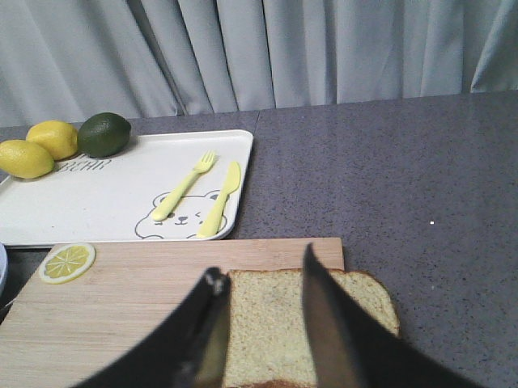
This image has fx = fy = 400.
<question>Could you work out how far sideways the hand has to go to line up with the bread located at column 269, row 356?</question>
<answer>right 7 mm</answer>
<question>Quick check: fingertips to the bread located at column 269, row 356, along the approach axis, how far?</question>
<answer>138 mm</answer>
